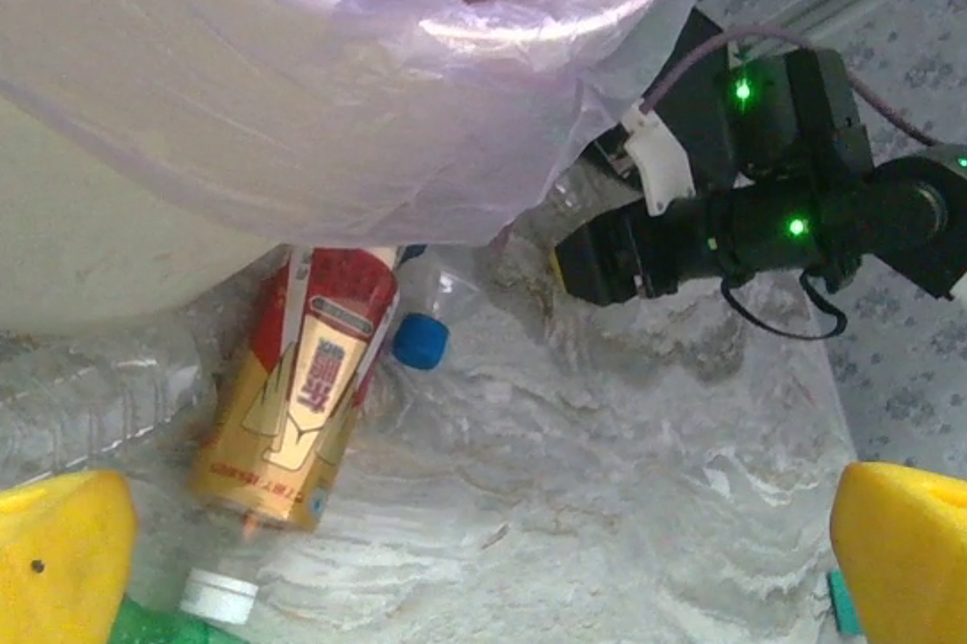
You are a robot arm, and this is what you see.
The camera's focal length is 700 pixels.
### Would the NumPy slice img[:, img.shape[1] // 2:] include the white cap at (213, 596)?
1: yes
2: no
2

### The green bottle at (148, 641) should sit in the middle of the final image. Trimming is not allowed, only adding canvas: which side, right or left?
1: right
2: left
2

### When packing items in order from the camera's right side to its left side, would the gripper be packed before the white cap at (213, 596)?
1: yes
2: no
1

